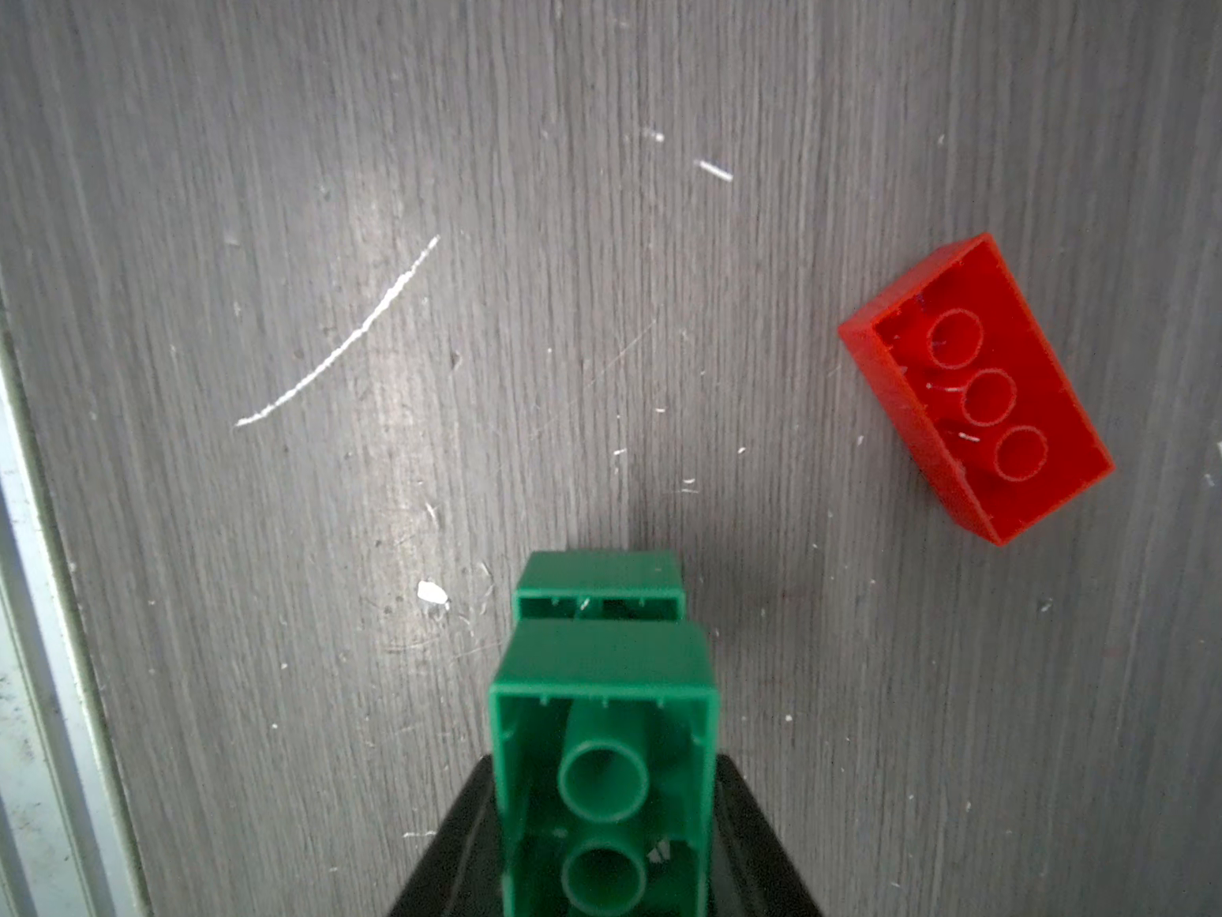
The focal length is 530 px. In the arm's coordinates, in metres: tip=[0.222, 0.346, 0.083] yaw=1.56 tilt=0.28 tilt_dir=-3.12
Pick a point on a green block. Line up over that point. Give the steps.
Green block: at (603, 657)
Where the gripper would land: (621, 780)
Offset right in the image ≈ -0.003 m
Offset up in the image ≈ 0.028 m
Image right, in the arm's axes = (cos(yaw), sin(yaw)) = (cos(1.56), sin(1.56)) = (0.011, 1.000)
Image up, in the arm's axes = (-sin(yaw), cos(yaw)) = (-1.000, 0.011)
Move = offset right · image right + offset up · image up = -0.003 · (0.011, 1.000) + 0.028 · (-1.000, 0.011) = (-0.028, -0.003) m
Target = tip + move = (0.222, 0.346) + (-0.028, -0.003) = (0.194, 0.343) m
Length of the move = √((-0.028)² + (-0.003)²) = 0.028 m
Lined up already (within 0.02 m)? 0.028 ≥ 0.02, so no
